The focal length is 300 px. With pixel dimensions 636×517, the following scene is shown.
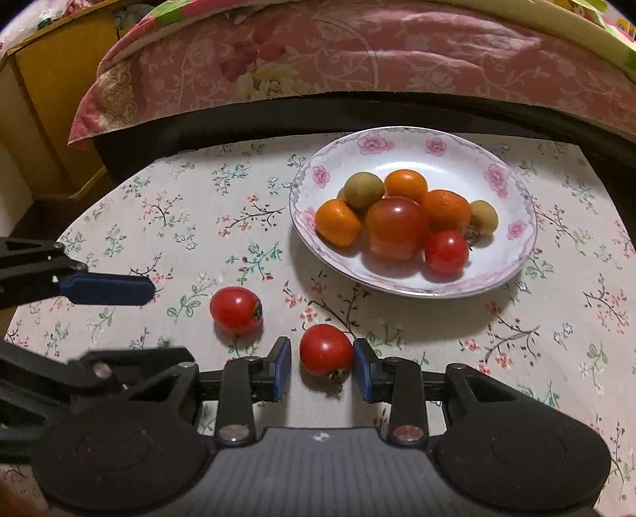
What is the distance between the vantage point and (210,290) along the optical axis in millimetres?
207

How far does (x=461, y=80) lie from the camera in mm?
213

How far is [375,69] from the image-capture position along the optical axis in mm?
230

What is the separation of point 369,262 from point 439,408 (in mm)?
101

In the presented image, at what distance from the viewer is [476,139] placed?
0.825 ft

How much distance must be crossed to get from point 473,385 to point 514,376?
0.313ft

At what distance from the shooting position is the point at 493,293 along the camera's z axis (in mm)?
176

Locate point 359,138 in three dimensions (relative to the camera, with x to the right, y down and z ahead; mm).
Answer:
(34, -123, 244)

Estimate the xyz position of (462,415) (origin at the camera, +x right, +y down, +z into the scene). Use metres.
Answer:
(0.036, 0.035, 0.063)

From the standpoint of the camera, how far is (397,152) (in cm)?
24.9

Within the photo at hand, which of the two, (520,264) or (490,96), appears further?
(490,96)

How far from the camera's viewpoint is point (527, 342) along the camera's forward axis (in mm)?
152

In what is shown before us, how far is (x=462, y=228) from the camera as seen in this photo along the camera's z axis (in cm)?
17.3

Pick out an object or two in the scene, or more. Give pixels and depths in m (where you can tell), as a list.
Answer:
- yellow wooden cabinet [44, 100]
- white plate [437, 163]: 0.240 m

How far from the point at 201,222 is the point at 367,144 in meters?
0.167

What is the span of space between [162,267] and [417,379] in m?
0.219

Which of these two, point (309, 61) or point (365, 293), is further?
point (309, 61)

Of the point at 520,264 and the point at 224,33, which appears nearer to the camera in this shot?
the point at 520,264
